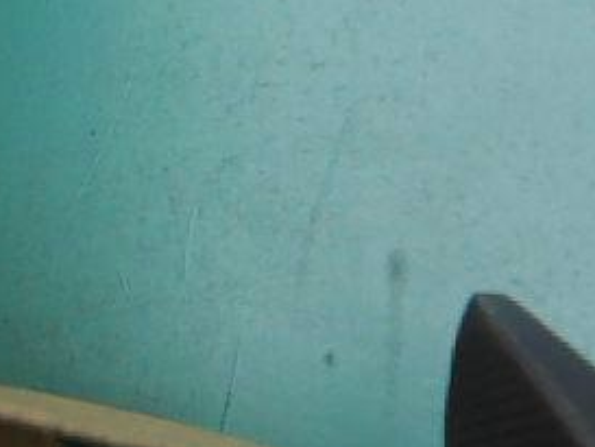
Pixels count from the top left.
Prompt: Camera distance of the surface at (110, 70), in cm? Just the number.
Response: 39.8

Prompt: Camera distance of the surface at (256, 408), in cm? Just the number.
Response: 37.3

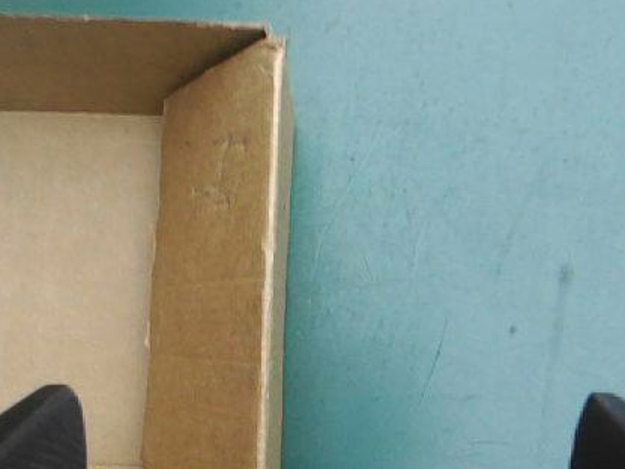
Prompt: Camera distance of the surface at (178, 331), in cm? Just the number.
Response: 32.0

Prompt: Camera distance of the surface at (150, 101), in cm? Just the number.
Response: 36.3

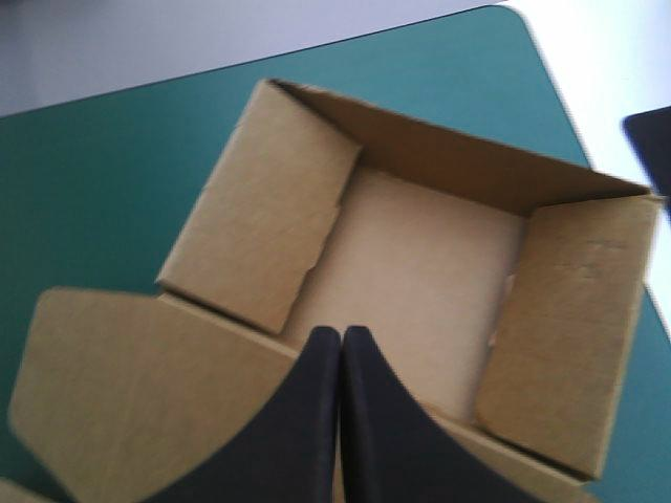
Prompt: Camera distance of the surface at (173, 268), in cm? Just the number.
Response: 32.6

Prompt: Camera distance of the surface at (539, 119), in cm? Just the number.
Response: 48.3

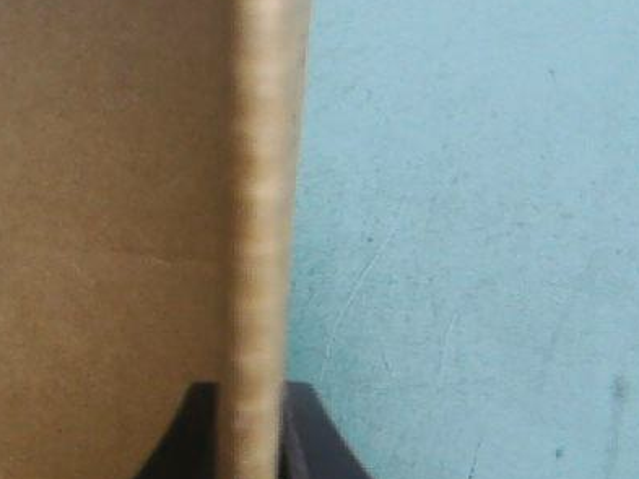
Prompt: Camera distance of the surface at (373, 304), in cm? Just the number.
Response: 35.8

Prompt: Camera distance of the surface at (31, 411), in cm? Just the number.
Response: 17.8

